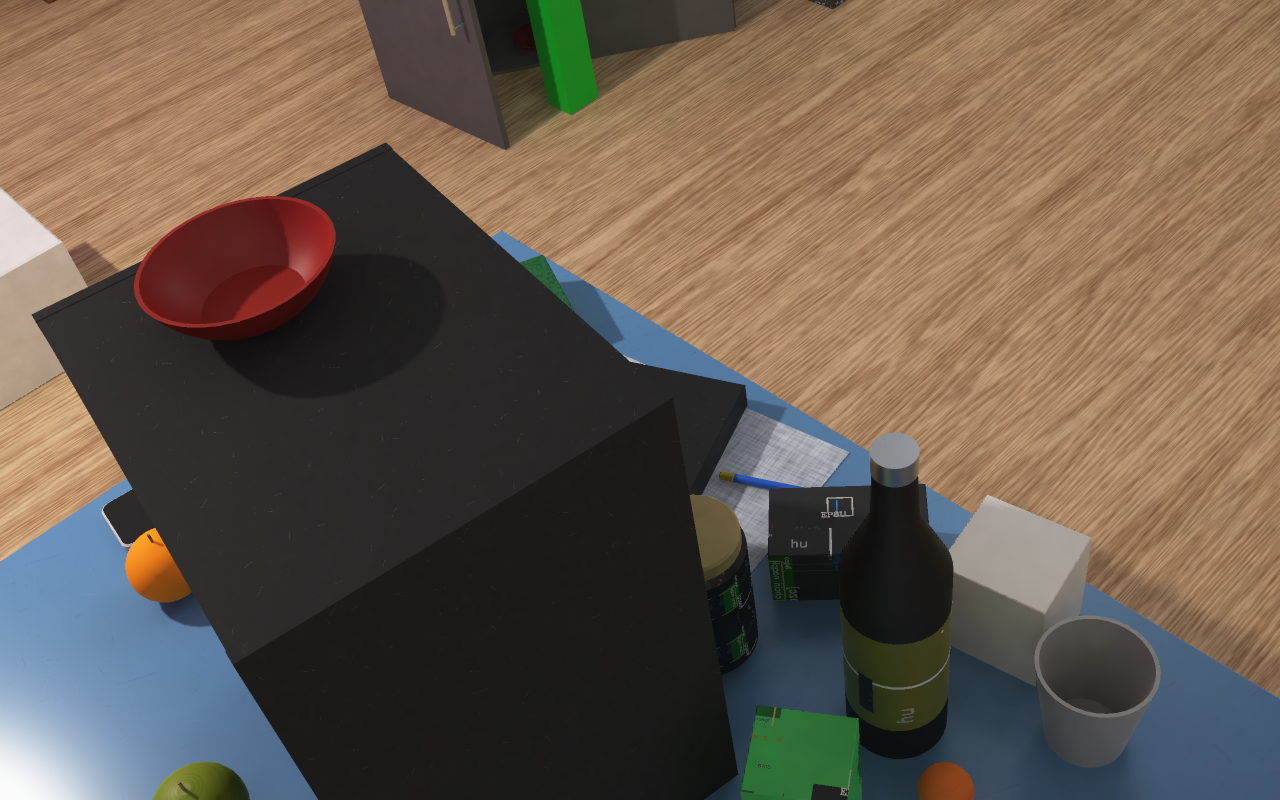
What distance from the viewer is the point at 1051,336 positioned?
2.138 meters

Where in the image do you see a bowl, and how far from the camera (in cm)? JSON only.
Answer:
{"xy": [237, 268], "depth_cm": 84.4}

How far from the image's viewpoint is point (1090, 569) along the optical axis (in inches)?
71.37

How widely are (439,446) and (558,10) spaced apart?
6.848 feet

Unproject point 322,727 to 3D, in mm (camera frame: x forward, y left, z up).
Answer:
(692, 166, -171)

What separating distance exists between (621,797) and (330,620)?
1.114ft

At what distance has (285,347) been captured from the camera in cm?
79.1

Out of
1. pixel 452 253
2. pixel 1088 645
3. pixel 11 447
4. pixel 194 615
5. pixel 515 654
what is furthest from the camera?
pixel 11 447

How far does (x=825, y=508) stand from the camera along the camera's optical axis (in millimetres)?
1088

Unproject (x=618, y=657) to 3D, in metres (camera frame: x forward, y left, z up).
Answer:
(0.818, 0.013, -0.159)

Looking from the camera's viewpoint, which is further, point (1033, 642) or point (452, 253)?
point (1033, 642)

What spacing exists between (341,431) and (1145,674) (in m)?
0.586

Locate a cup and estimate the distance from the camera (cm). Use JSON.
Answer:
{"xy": [1094, 683], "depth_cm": 98.6}

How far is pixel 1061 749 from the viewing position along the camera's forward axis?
96.0 centimetres

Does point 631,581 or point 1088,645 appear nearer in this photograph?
point 631,581

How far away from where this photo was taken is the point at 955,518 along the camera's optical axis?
3.741 ft

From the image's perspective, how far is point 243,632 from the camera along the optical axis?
0.643 metres

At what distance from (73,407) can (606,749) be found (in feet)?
5.899

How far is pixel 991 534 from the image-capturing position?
100.4 centimetres
